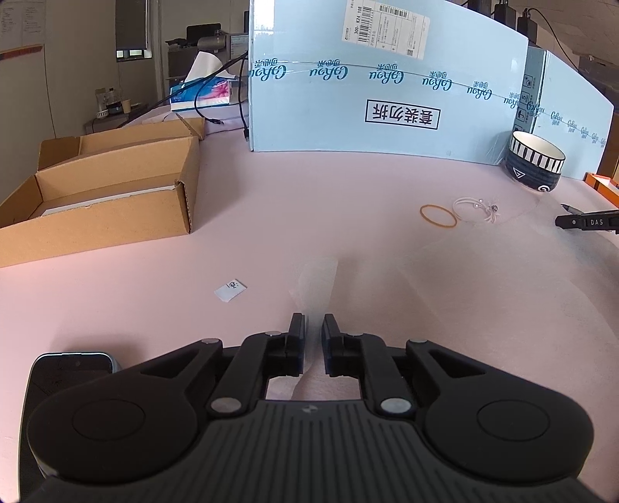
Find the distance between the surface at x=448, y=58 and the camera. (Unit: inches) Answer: Depth: 13.6 in.
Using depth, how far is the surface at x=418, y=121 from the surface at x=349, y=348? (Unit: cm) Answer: My estimate is 43.1 cm.
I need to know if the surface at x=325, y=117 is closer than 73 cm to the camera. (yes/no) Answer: yes
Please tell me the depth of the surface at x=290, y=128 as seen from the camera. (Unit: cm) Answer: It's roughly 40.7 cm from the lens.
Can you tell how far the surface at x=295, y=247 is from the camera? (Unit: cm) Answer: Its depth is about 24.0 cm.
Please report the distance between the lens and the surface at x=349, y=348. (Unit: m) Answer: 0.103 m.
